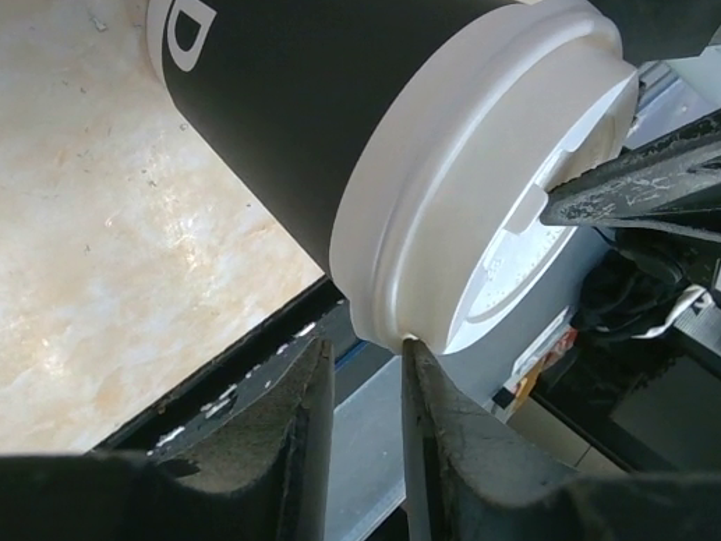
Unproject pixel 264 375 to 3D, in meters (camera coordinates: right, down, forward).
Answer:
(-0.056, 0.061, 0.348)

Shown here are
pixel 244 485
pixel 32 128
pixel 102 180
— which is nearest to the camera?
pixel 244 485

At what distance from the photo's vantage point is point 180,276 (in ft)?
0.814

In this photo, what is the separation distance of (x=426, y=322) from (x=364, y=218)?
0.083ft

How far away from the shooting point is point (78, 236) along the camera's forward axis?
0.199 metres

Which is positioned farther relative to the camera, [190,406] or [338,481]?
[338,481]

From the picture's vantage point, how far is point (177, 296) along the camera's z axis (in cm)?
25.4

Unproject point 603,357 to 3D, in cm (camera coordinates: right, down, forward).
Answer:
(204.1, 73.5, 504.8)

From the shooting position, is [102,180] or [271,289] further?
[271,289]

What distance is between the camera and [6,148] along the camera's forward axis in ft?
0.538

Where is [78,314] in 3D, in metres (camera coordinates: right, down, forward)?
(-0.103, 0.016, 0.219)

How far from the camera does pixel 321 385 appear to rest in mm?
124

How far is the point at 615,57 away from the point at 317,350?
8.8cm

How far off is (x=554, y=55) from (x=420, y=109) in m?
0.028

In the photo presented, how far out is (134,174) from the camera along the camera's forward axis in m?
0.201

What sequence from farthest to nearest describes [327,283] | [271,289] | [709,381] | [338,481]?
[709,381] > [338,481] > [327,283] > [271,289]

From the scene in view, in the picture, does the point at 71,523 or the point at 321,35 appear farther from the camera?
the point at 321,35

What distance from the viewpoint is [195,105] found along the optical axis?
164mm

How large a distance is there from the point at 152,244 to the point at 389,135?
0.137m

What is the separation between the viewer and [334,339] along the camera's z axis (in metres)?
0.388

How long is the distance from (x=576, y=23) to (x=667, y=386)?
5.346 m

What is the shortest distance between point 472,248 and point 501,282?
0.114 ft

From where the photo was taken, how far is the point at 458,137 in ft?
0.364
